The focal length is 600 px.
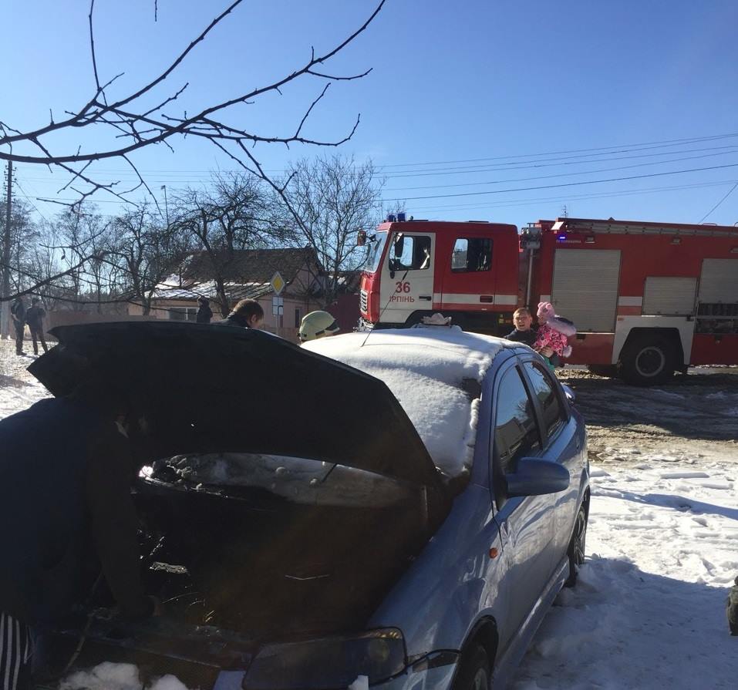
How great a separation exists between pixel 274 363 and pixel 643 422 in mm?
8864

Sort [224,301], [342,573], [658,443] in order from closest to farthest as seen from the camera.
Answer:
[342,573]
[658,443]
[224,301]

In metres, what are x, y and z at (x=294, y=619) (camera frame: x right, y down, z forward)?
(-0.26, 0.96, 2.11)

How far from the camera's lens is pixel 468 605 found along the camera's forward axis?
2.01 m

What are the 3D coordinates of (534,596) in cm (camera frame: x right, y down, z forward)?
(77, 118, 281)

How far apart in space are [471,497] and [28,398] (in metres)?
9.30

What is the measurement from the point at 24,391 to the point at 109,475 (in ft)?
32.5

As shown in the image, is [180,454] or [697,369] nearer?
[180,454]

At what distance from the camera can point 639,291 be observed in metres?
12.5

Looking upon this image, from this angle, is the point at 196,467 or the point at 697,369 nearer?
the point at 196,467

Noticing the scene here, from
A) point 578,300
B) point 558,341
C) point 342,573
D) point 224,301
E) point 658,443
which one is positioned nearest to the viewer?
point 342,573

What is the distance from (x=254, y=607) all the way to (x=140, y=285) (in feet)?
4.20

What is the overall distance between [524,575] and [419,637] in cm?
101

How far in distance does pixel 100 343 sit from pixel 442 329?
2.04 m

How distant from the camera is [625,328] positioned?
494 inches

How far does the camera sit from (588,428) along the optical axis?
9.01 meters

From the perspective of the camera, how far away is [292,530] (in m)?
2.56

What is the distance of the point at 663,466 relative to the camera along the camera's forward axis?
6926mm

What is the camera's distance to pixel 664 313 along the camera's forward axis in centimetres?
1259

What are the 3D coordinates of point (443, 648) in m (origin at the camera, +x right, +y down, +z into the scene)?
(0.23, 0.94, 1.85)

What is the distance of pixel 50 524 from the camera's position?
1.74m

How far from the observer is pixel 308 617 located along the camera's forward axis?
2.10 metres

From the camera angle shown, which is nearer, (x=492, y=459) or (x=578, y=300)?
(x=492, y=459)
